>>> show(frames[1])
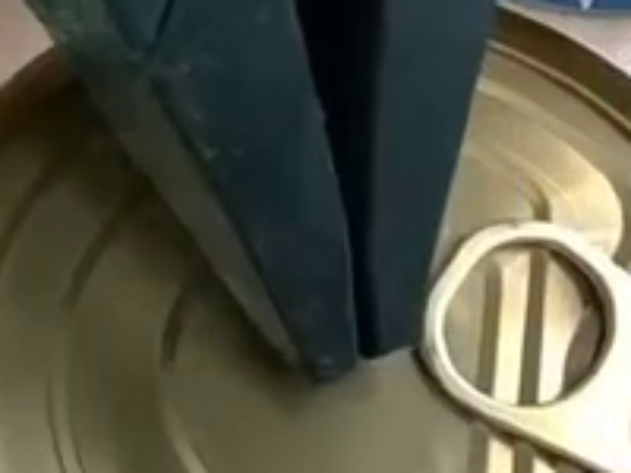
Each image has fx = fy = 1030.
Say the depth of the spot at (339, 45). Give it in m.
0.075

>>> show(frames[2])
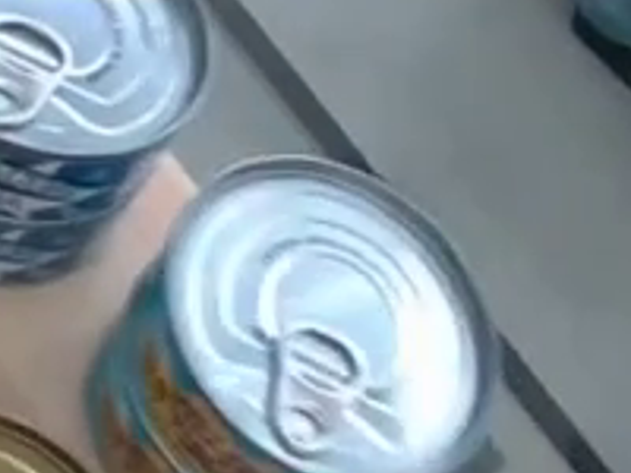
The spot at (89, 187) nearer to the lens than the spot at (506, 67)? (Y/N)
Y

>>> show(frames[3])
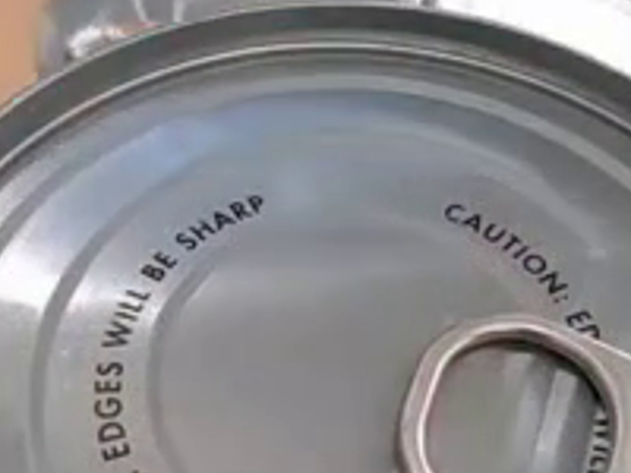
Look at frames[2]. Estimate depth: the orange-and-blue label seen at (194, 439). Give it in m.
0.222

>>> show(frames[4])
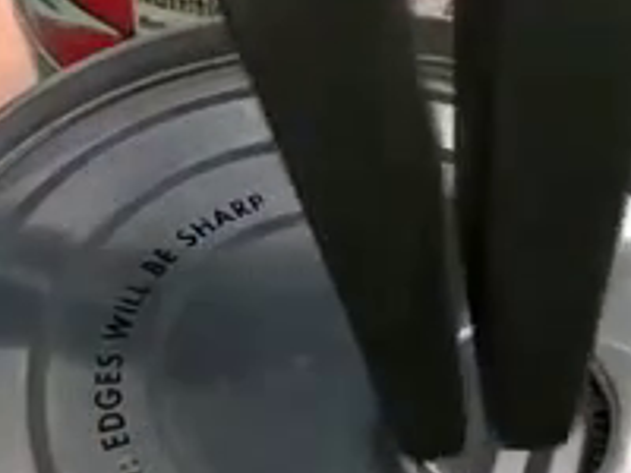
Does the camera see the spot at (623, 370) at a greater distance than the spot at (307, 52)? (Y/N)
Y

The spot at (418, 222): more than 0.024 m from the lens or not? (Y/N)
Y

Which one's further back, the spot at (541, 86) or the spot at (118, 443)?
spot at (118, 443)

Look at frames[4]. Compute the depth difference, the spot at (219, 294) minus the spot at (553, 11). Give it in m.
0.036

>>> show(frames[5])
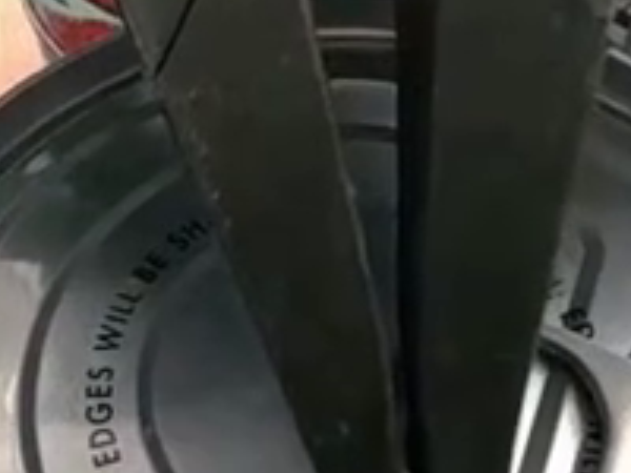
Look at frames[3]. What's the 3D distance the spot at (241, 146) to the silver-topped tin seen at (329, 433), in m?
0.028

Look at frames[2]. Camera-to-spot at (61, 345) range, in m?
0.272

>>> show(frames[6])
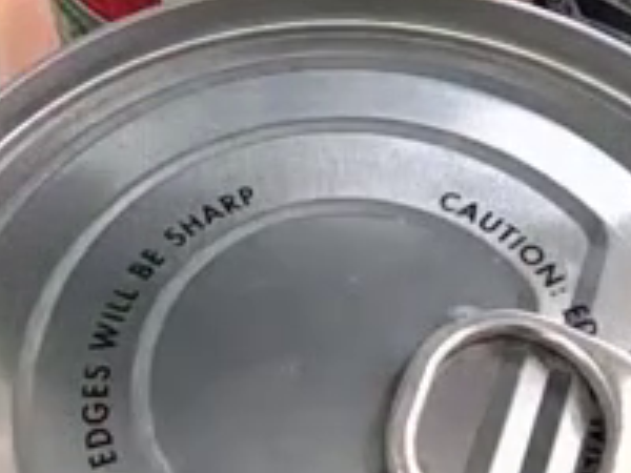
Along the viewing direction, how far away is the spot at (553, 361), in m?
0.091

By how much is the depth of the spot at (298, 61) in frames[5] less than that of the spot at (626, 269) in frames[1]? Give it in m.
0.028

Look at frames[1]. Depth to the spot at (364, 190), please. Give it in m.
0.078

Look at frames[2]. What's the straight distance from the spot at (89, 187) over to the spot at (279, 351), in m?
0.061

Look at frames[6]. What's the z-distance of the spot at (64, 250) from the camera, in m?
0.095

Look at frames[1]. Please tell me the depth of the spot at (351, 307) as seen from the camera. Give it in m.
0.083

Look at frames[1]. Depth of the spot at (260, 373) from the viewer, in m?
0.089

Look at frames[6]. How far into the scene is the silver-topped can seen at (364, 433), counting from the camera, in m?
0.089

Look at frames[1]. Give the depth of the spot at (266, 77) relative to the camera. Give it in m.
0.068

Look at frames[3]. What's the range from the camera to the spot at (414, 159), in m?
0.098

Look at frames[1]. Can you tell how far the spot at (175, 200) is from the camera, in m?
0.079

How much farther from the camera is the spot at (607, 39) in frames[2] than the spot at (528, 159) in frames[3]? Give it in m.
2.316

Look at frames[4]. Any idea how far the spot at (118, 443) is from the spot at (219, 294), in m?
0.016

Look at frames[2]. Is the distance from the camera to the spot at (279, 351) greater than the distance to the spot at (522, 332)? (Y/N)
N

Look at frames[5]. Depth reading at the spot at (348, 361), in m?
0.076

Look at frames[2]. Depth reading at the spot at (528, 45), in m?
2.289

